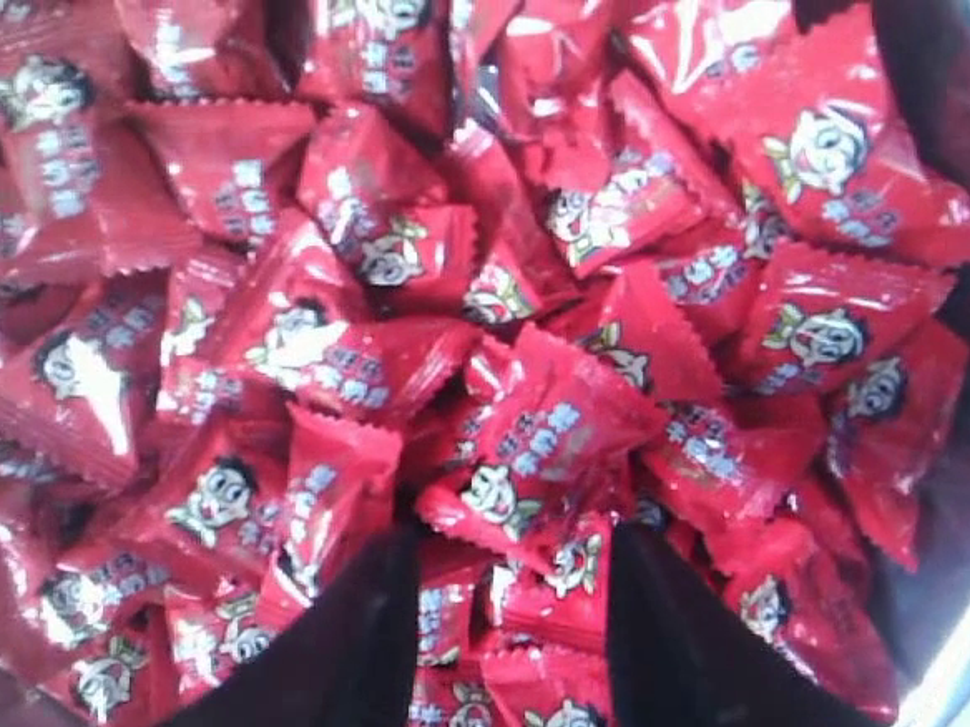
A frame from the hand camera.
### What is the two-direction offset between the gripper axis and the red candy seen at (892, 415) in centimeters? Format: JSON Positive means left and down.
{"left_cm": -6.3, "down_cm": -1.6}

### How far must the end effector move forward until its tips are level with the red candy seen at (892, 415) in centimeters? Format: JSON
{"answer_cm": 2.3}

